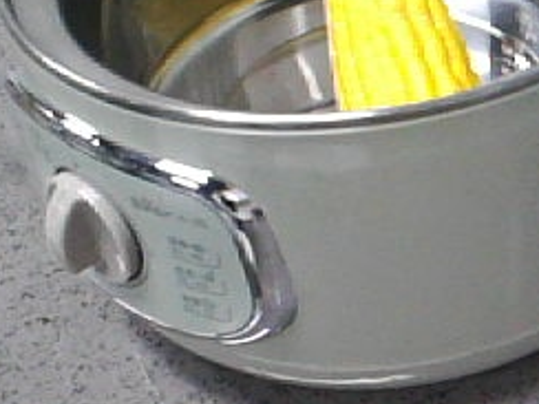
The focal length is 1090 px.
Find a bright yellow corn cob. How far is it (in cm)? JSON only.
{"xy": [398, 47], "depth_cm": 37.2}
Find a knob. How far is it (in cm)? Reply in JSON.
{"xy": [89, 235], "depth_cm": 33.1}
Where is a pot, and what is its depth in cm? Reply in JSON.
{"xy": [305, 241], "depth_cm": 31.0}
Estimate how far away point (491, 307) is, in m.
0.339
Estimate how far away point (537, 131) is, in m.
0.301
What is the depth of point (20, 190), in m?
0.483
